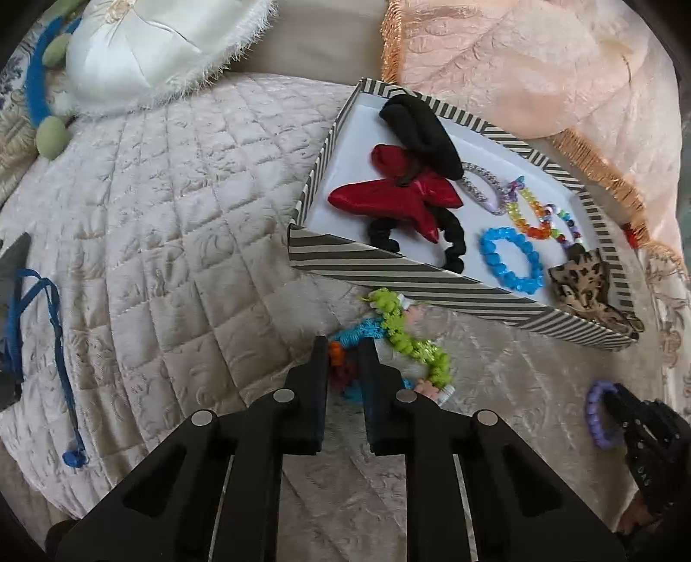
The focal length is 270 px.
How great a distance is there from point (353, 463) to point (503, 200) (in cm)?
23.7

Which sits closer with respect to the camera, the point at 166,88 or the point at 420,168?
the point at 420,168

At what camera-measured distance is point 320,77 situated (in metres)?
0.335

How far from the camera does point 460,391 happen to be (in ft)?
0.411

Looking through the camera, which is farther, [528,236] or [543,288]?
[528,236]

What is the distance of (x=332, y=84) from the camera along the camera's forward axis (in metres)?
0.310

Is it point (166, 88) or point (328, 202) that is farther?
point (166, 88)

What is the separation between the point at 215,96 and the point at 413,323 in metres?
0.327

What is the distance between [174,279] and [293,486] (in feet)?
0.408

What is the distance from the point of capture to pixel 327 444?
0.338 ft

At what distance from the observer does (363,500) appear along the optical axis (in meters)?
0.091

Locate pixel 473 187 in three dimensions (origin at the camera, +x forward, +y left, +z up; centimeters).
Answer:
(19.4, -11.1, 8.0)

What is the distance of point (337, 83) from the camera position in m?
0.330

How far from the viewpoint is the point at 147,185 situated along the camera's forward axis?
159 millimetres

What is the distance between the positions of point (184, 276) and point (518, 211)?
0.886ft

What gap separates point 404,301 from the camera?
0.476 feet

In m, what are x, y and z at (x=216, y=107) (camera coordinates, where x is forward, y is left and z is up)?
(0.222, 0.137, 0.192)
